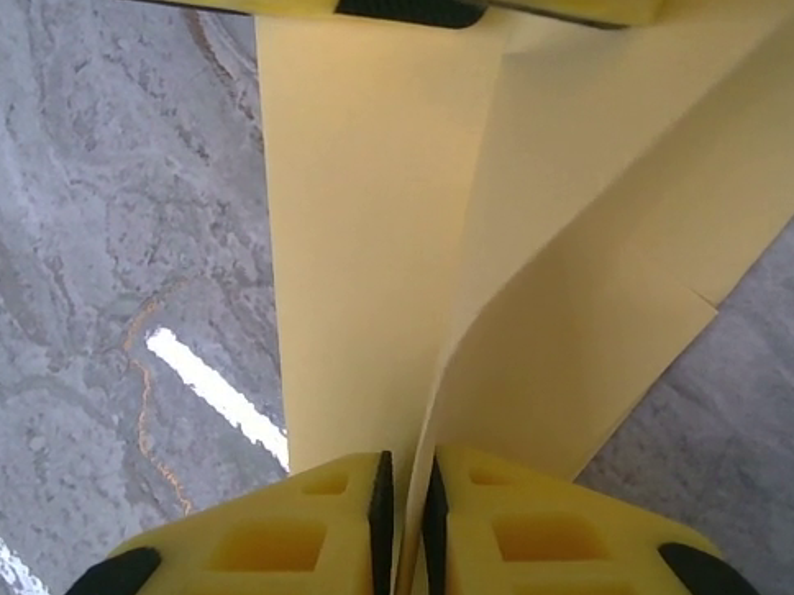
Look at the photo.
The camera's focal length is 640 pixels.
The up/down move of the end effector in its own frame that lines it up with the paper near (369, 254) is 2.6 centimeters up.
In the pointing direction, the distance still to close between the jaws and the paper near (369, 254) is 2.2 centimeters.
